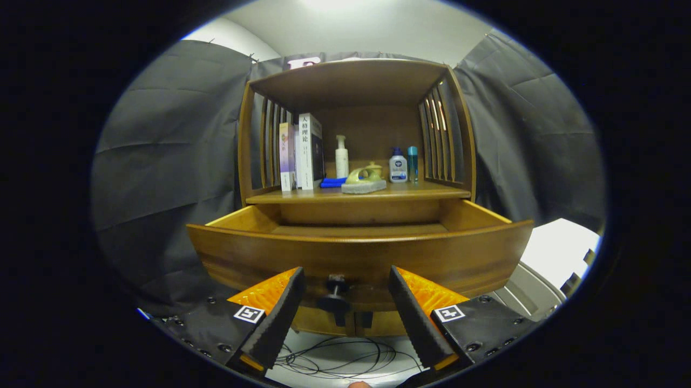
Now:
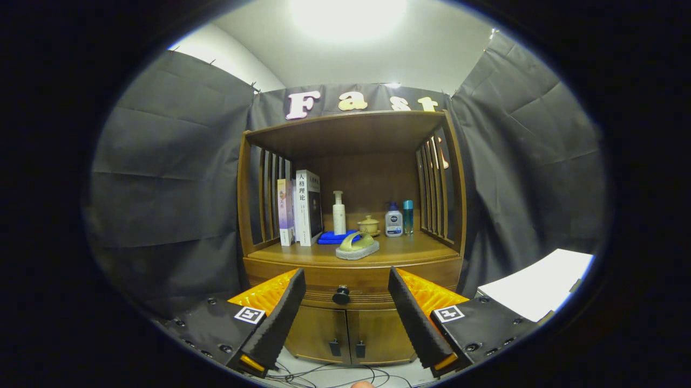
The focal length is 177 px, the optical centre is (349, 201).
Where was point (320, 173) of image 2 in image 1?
[322, 122]
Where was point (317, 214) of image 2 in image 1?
[319, 160]
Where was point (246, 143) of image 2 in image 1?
[249, 91]
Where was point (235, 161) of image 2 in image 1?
[233, 120]
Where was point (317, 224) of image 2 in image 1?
[319, 170]
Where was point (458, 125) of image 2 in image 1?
[460, 87]
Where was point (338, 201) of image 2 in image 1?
[341, 146]
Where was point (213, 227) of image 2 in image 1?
[211, 188]
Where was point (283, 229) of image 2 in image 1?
[284, 173]
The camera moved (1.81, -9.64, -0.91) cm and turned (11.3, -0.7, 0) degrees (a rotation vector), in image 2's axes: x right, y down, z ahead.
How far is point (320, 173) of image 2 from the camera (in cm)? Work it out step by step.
Same point in image 1: (322, 122)
Lens distortion: too large to triangulate
Depth by eye ≈ 74.0 cm
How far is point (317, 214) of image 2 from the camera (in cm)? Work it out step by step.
Same point in image 1: (319, 160)
Lens distortion: too large to triangulate
Depth by eye ≈ 63.5 cm
